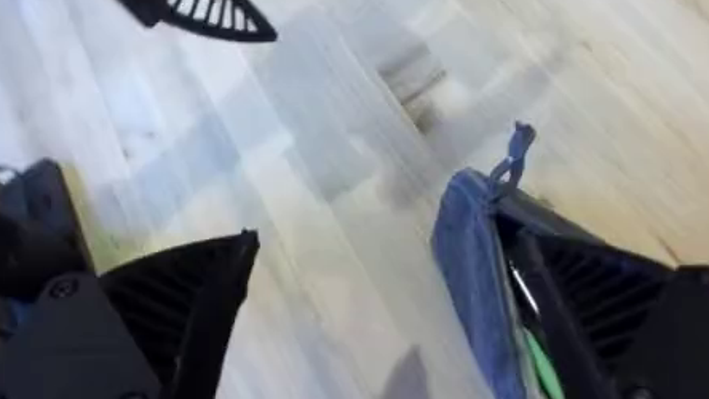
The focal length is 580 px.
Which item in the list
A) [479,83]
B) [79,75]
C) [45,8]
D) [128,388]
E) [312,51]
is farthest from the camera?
[45,8]

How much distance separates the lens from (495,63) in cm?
46.5

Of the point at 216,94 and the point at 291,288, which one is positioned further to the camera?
the point at 216,94

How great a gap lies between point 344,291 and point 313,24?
0.247 metres

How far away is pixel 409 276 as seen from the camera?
1.384 ft

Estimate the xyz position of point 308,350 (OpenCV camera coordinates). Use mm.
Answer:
(-32, 108, 423)

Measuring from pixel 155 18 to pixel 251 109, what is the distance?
24.6 cm

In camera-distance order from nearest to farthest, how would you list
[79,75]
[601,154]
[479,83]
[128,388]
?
1. [128,388]
2. [601,154]
3. [479,83]
4. [79,75]

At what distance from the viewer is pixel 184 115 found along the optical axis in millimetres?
529

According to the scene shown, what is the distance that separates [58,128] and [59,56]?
0.085 metres

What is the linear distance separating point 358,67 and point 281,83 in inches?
2.73

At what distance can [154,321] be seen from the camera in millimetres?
137

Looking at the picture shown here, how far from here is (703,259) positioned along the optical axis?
0.372 m

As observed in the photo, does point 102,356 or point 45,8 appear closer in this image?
point 102,356

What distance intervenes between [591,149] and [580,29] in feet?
0.348

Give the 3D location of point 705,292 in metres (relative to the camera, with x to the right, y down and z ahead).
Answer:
(0.080, 0.021, 0.130)

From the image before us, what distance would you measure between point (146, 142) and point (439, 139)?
264 mm

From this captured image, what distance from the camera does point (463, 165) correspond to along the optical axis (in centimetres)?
44.1

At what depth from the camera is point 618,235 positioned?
0.392 metres

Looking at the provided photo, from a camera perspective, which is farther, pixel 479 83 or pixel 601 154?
pixel 479 83

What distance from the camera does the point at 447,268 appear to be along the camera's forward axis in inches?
15.56

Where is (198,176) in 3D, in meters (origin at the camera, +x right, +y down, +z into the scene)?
(-0.131, -0.020, 0.502)

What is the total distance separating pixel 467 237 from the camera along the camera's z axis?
0.357 metres
